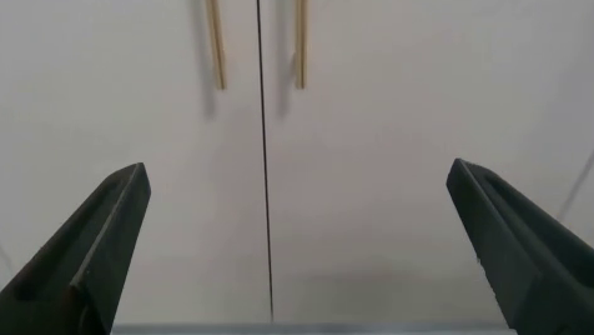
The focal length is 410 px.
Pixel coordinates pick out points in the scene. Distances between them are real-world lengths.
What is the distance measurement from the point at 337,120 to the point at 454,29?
14.8 cm

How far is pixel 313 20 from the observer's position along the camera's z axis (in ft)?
1.31

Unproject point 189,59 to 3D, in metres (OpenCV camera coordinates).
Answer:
(-0.111, -0.111, 0.414)

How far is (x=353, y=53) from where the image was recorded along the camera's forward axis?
423 mm

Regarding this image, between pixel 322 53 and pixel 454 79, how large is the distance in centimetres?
14.8

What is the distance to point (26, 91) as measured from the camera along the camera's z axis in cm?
41.9

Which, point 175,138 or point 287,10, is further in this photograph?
point 175,138

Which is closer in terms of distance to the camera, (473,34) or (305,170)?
(473,34)

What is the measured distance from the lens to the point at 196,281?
24.56 inches

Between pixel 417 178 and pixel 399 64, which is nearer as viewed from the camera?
pixel 399 64

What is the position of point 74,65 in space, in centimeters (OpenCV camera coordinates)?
(-23.1, -10.6, 40.7)

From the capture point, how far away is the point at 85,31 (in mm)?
388

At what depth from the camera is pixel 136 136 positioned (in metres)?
0.46

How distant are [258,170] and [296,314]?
1.052ft

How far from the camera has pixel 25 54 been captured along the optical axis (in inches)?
15.58

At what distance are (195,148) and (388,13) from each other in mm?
255

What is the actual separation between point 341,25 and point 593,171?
391mm

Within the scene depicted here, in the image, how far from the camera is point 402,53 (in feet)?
1.40

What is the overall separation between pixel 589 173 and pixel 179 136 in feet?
1.71

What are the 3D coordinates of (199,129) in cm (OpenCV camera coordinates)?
(-11.4, -4.4, 46.3)

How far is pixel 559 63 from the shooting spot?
44.6 cm
